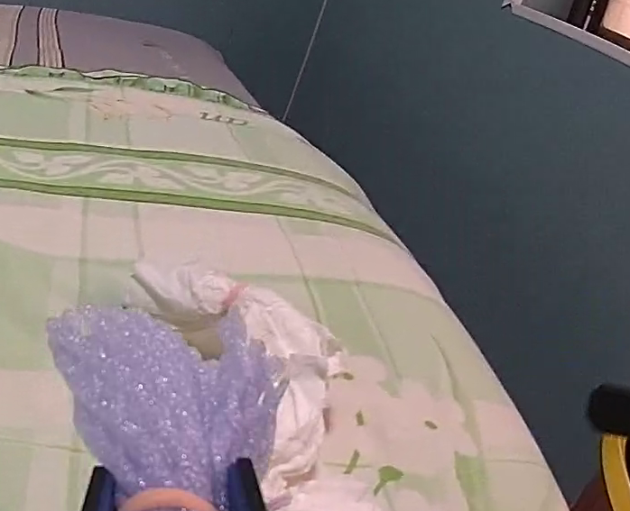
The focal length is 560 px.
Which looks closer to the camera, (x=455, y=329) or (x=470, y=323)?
(x=455, y=329)

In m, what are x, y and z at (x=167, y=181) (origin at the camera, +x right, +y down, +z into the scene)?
(-0.135, -0.071, 0.504)

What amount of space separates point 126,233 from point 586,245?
2.257 feet

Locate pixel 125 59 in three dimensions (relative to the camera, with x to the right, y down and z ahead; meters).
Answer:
(-0.353, -0.402, 1.015)

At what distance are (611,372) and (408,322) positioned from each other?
1.548ft

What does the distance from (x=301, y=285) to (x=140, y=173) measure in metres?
0.195

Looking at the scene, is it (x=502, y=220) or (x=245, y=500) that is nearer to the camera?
(x=245, y=500)

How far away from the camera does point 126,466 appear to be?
0.102m

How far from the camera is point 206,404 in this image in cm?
12.2

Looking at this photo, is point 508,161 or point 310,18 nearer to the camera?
point 508,161

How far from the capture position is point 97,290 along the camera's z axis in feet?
1.149

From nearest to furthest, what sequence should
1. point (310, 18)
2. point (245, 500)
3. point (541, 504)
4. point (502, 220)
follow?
point (245, 500), point (541, 504), point (502, 220), point (310, 18)

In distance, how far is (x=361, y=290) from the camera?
1.488 feet

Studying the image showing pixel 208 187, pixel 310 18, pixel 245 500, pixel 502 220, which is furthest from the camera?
pixel 310 18

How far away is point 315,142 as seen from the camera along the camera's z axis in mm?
1640

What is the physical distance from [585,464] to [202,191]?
0.657 meters

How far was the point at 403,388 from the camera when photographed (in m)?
0.373

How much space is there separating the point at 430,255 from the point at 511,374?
0.322 meters

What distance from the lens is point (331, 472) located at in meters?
0.291

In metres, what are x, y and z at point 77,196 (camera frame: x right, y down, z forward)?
(-0.199, -0.055, 0.442)

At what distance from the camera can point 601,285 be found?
76.1cm

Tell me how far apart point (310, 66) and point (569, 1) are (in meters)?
0.904

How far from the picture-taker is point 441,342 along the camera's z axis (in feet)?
1.432
